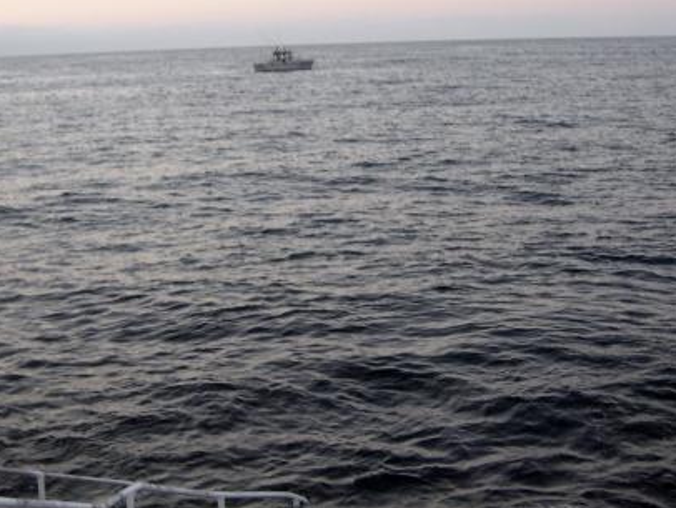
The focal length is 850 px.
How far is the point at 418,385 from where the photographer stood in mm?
14784

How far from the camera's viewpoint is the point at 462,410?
45.1 ft

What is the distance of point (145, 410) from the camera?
46.3ft

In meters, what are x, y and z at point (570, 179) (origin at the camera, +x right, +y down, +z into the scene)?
(9.37, -3.02, 34.01)

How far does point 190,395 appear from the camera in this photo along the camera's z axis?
14.6 meters

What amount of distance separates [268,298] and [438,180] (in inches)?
661

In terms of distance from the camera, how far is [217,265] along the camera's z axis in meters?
23.4

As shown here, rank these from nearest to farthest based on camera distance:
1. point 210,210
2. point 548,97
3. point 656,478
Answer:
point 656,478
point 210,210
point 548,97

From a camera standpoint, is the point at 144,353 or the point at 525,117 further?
the point at 525,117

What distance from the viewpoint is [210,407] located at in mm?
14177

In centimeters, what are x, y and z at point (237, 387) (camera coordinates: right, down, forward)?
(-176, 233, 1495)

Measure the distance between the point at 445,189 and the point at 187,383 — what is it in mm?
20042

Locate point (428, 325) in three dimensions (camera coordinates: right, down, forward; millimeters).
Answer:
(1885, 1485, 17601)

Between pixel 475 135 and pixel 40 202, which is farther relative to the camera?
pixel 475 135

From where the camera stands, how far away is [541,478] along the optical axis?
1152 cm

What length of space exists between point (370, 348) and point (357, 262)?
665 centimetres

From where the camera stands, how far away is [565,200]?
2984 cm

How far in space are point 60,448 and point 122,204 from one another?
2091 cm

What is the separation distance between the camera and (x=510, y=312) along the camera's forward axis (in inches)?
718

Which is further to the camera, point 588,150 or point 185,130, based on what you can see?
point 185,130

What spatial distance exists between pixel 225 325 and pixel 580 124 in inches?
1568

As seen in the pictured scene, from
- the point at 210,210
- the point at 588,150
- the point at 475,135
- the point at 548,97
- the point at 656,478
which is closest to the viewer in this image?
the point at 656,478

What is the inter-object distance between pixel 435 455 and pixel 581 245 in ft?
41.9
